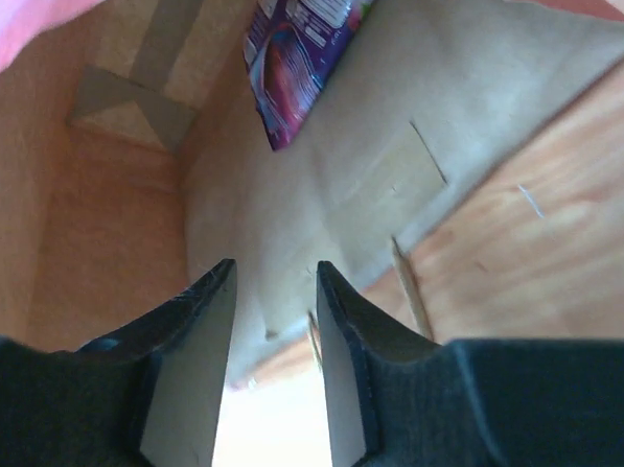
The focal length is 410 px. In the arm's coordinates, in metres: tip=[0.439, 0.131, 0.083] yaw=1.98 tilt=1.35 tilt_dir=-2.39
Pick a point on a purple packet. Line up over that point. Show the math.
Purple packet: at (310, 12)
Spot straight below the gripper: (402, 285)
Error right in the picture ≈ -0.035 m
Error up in the picture ≈ 0.171 m
Picture right, in the arm's axes = (cos(yaw), sin(yaw)) = (cos(1.98), sin(1.98)) = (-0.398, 0.917)
Picture up, in the arm's axes = (-sin(yaw), cos(yaw)) = (-0.917, -0.398)
Move = error right × picture right + error up × picture up = -0.035 × (-0.398, 0.917) + 0.171 × (-0.917, -0.398) = (-0.143, -0.100) m
Goal = tip + move = (0.439, 0.131) + (-0.143, -0.100) = (0.296, 0.031) m
Length of the move = √((-0.143)² + (-0.100)²) = 0.174 m
Lined up already (within 0.02 m)? 0.174 ≥ 0.02, so no
